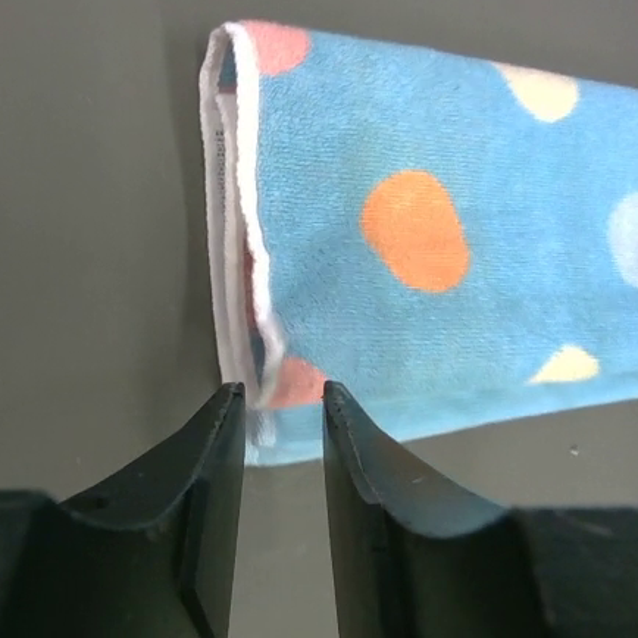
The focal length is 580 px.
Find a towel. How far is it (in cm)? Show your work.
Position in the image: (468, 240)
Opposite edges: (467, 58), (487, 422)
Span in the image = sqrt((487 - 467)**2 + (422 - 58)**2) = 365 px
Physical span ~ 13.6 cm
Distance from the camera = focal length * physical span / span in the image = 580 * 13.6 / 365 = 21.6 cm
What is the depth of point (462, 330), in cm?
19.7
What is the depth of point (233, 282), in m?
0.180
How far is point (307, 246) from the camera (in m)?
0.177
